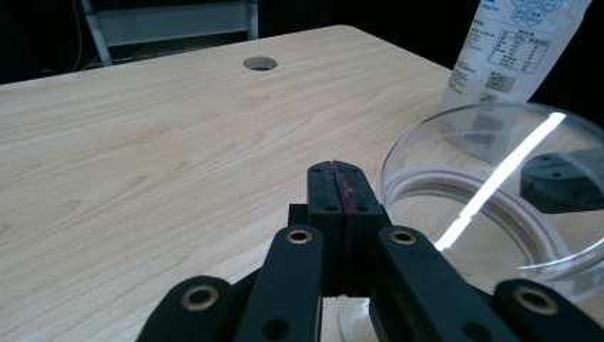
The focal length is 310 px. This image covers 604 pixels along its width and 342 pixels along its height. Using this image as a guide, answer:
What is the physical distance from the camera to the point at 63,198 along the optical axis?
0.774ft

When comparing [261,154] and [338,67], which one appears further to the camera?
[338,67]

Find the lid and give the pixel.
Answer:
(490, 178)

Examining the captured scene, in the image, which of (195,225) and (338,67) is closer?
(195,225)

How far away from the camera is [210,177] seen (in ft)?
0.868

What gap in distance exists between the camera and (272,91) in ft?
1.259

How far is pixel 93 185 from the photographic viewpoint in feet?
0.813

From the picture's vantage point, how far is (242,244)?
0.218 metres

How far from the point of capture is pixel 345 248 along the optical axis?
8.0 centimetres

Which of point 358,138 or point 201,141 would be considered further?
point 358,138

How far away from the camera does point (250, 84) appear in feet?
1.286

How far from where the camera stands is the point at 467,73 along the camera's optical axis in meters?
0.285

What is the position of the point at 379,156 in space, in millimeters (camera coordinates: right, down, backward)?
(78, -14, -305)

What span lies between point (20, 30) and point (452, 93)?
1515 mm

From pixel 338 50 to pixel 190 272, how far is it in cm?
42.1

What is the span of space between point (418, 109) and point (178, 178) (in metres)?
0.287

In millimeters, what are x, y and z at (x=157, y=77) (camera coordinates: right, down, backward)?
(-181, -117, -388)

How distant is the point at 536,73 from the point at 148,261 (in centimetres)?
33.1
